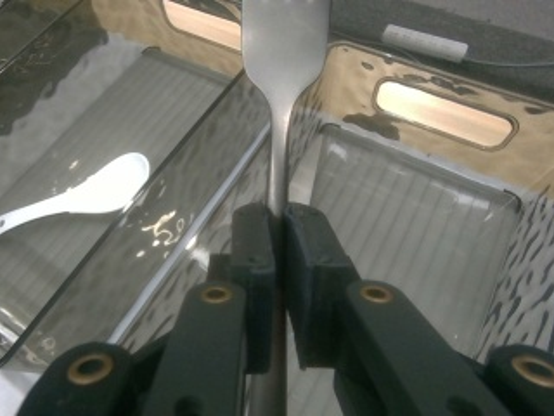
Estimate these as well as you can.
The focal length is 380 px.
**Estimate how far from the lens the point at <90, 40> is. (in cm) Answer in JSON.**
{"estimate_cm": 29.0}

**Is the point at <390, 153> more than 40 centimetres from where the picture was taken? Answer in JSON.**
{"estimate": false}

**Is the point at <12, 248> set back farther from the camera than the point at <194, 75>? Answer in JSON.**
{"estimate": false}

